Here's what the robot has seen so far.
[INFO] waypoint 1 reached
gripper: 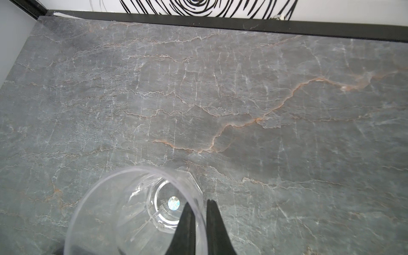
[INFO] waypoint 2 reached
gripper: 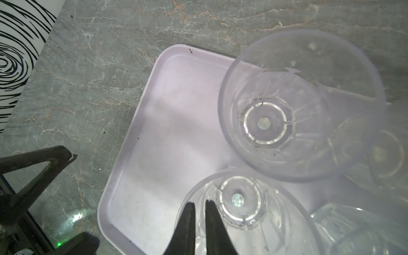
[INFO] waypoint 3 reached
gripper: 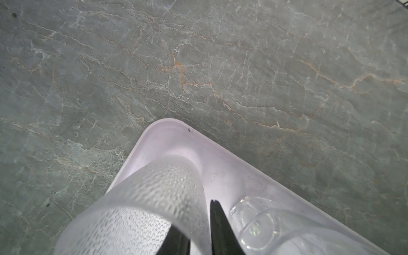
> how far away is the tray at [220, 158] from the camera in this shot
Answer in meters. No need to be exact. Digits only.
0.17
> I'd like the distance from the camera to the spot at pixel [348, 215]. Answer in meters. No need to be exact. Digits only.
0.17
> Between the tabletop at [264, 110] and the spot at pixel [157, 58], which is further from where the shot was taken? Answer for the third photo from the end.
spot at pixel [157, 58]
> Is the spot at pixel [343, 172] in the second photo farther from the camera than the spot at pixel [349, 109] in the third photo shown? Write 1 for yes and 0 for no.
0
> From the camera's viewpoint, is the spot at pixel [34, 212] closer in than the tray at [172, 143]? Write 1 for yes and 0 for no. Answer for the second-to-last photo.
0
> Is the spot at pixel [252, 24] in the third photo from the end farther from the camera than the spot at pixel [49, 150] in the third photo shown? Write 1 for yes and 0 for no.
1
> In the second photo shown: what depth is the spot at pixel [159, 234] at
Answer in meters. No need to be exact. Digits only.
0.19
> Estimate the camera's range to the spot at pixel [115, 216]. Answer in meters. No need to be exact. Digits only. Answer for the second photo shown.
0.21
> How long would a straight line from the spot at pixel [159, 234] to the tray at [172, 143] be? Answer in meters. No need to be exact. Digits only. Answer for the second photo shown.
0.11
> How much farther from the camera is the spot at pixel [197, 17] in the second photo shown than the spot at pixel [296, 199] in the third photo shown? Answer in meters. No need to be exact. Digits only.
0.04
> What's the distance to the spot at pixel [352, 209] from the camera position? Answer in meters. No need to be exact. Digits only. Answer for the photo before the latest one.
0.14
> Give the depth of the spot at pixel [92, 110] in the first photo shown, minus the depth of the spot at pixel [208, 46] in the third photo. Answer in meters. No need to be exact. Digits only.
0.03
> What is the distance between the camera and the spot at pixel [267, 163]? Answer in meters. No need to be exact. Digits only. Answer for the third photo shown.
0.18
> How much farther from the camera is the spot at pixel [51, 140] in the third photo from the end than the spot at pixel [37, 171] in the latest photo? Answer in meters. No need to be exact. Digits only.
0.07
